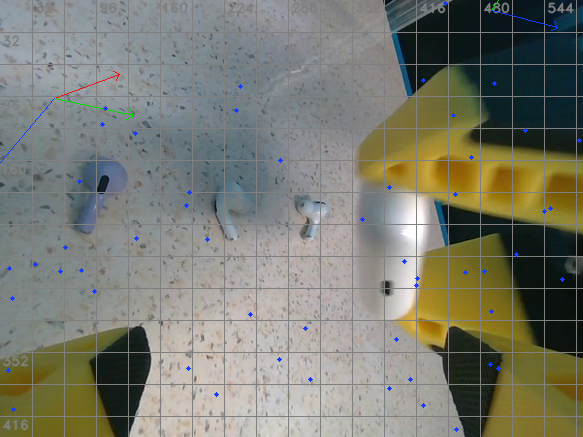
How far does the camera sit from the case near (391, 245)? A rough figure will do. about 4 inches
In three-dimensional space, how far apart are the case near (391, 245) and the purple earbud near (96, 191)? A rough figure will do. about 4 inches
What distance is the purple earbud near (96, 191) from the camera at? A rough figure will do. about 5 inches
